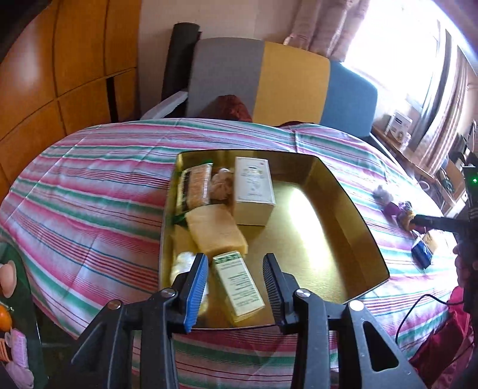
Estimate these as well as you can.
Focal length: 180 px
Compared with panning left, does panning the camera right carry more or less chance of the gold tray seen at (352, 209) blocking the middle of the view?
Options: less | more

more

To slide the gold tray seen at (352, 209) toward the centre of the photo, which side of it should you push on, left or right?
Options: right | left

right

